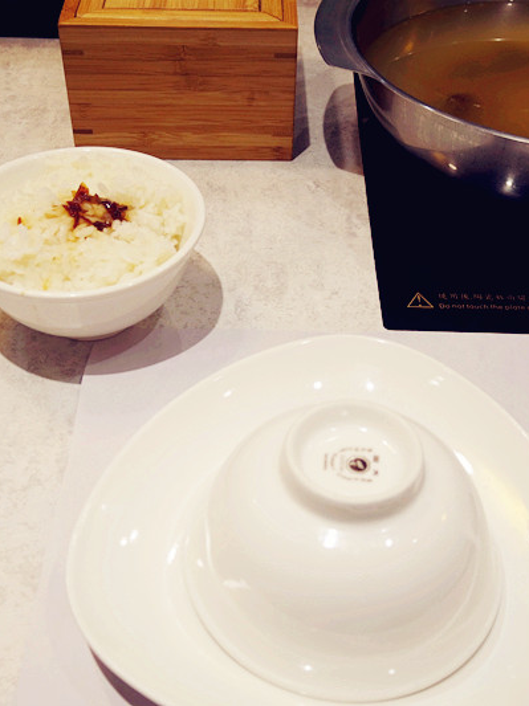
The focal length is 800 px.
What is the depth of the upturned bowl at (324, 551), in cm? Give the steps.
Endpoints: (186, 563), (498, 563)
True span ~ 11.3 cm
Span in the image = 498 - 186 = 312 px
Distance = focal length * true span / span in the image = 800 * 11.3 / 312 = 29.0 cm
